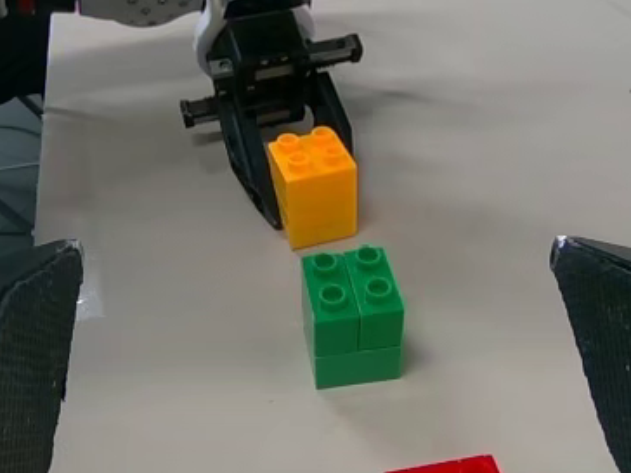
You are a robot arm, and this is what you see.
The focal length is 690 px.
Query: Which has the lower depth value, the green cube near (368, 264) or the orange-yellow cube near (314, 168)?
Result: The green cube is the nearer one.
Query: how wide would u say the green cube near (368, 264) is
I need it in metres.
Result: About 0.014 m.
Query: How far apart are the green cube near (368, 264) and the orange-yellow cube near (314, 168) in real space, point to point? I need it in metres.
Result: It's about 0.059 m.
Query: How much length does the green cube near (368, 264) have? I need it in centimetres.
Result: Probably 3.5 cm.
